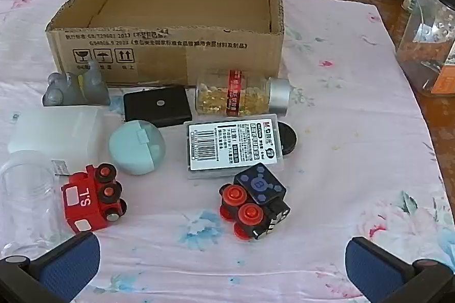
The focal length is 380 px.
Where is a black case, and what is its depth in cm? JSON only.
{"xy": [157, 105], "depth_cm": 39.2}
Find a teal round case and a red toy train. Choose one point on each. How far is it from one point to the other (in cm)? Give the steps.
Teal round case: at (137, 149), depth: about 33.8 cm
Red toy train: at (93, 198), depth: about 29.4 cm
Offset in the image plane: about 4.8 cm
Depth offset = 33.8 - 29.4 = 4.4 cm
Distance = sqrt(offset in the image plane^2 + depth offset^2) = sqrt(4.8^2 + 4.4^2) = 6.5 cm
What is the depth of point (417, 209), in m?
0.331
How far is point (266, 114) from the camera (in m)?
0.380
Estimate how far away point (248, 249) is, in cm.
30.2
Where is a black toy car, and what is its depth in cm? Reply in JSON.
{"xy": [255, 208], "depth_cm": 29.4}
